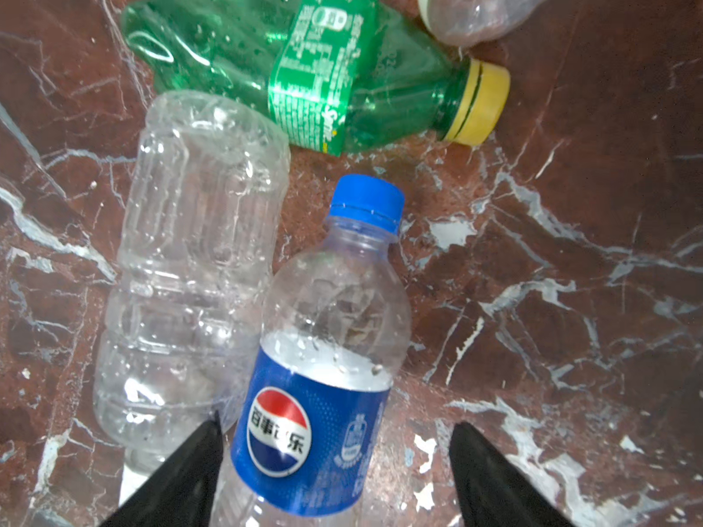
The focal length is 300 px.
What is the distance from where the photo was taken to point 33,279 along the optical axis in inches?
6.86

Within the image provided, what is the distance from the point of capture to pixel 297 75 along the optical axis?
4.42 inches

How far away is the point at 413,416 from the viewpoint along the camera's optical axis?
151 millimetres

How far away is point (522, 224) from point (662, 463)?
11.6 cm

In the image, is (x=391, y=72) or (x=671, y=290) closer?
(x=391, y=72)

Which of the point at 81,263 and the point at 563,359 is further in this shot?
the point at 81,263

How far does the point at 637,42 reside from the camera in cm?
14.6

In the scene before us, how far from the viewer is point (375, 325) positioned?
0.353ft

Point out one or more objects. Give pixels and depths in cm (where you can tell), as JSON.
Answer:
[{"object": "marble floor", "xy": [606, 205], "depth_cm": 14.6}, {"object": "Pepsi bottle", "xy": [322, 365], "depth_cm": 9.9}, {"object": "clear bottle", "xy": [190, 255]}]

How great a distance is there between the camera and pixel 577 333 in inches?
5.72

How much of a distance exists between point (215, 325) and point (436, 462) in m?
0.12

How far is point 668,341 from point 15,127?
0.38 meters

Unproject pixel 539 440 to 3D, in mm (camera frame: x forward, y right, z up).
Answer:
(146, 88, -78)

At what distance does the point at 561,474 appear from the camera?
145 millimetres

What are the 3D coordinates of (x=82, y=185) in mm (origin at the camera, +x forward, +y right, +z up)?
(172, -166, 45)

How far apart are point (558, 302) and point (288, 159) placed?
5.53 inches

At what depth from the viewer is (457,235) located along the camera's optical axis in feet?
0.50

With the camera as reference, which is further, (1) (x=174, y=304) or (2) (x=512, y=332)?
(2) (x=512, y=332)
